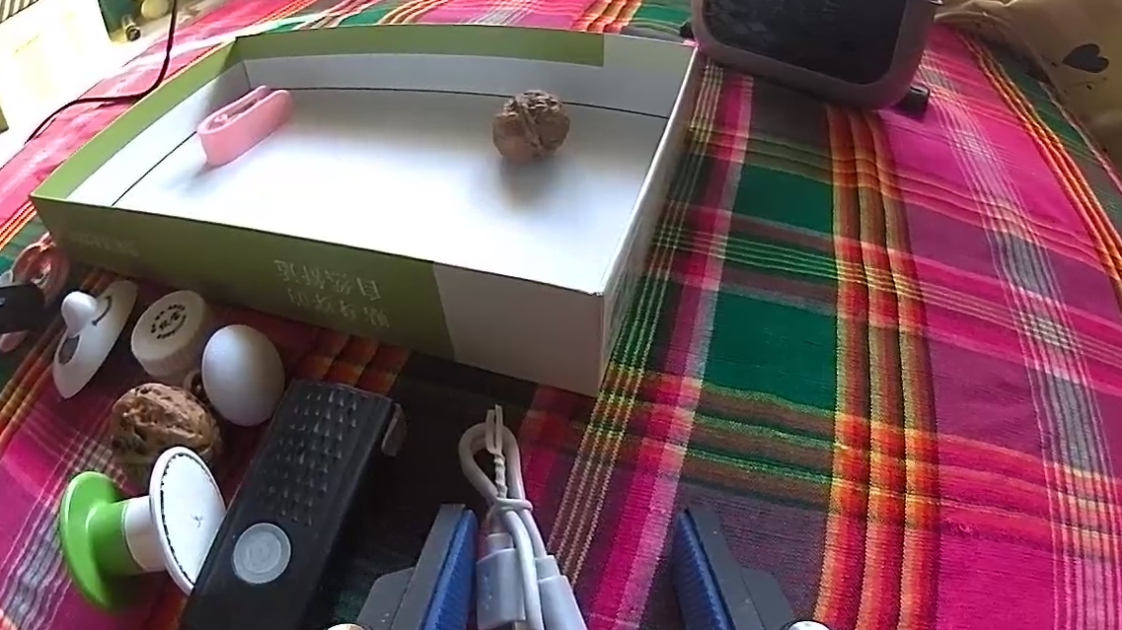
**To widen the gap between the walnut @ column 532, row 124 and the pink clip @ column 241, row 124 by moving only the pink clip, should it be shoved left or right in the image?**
Left

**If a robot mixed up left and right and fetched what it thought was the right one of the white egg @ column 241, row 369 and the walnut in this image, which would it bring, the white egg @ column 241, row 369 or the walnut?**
The white egg

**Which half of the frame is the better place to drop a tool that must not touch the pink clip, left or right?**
Right

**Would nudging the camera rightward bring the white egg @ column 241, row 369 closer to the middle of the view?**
No

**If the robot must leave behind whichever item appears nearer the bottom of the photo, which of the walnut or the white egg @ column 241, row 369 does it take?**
The walnut

